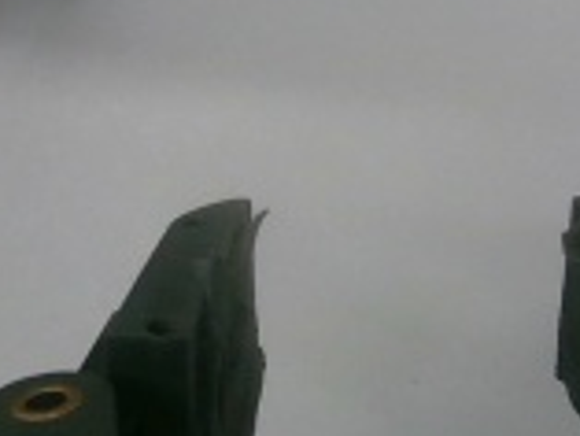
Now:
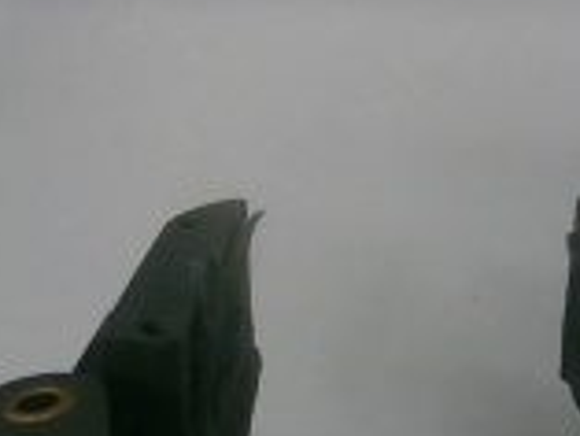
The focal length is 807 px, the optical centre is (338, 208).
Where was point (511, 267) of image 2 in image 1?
[444, 351]
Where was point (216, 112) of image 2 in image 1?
[176, 204]
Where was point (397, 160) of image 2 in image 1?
[342, 251]
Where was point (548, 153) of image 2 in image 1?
[477, 245]
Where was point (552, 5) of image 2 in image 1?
[482, 108]
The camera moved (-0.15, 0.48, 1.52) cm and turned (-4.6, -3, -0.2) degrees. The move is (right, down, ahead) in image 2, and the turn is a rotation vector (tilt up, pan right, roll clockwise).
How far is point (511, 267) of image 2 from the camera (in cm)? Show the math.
Same point in image 1: (444, 351)
Lens distortion: small
Corrected for the turn = (444, 351) rotated by (4.6, 3, 0.2) degrees = (486, 286)
Disparity in x = 486 - 511 = -25 px
Pixels from centre = 486 - 338 = 148 px
Depth = (focal length * move right - pixels from centre * move ahead) / disparity = (807 * (-0.15) - 148 * 1.52) / (-25) = (-121.05 - 224.96) / (-25) = -346.01 / (-25) = 13.8 cm
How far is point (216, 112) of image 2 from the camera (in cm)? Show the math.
Same point in image 1: (176, 204)
Lens distortion: small
Corrected for the turn = (176, 204) rotated by (4.6, 3, 0.2) degrees = (219, 139)
Disparity in y = 139 - 112 = 27 px
Pixels from centre = 139 - 208 = -69 px
Depth = (focal length * move down - pixels from centre * move ahead) / disparity = (807 * 0.48 - (-69) * 1.52) / 27 = (387.36 - (-104.88)) / 27 = 492.24 / 27 = 18.2 cm
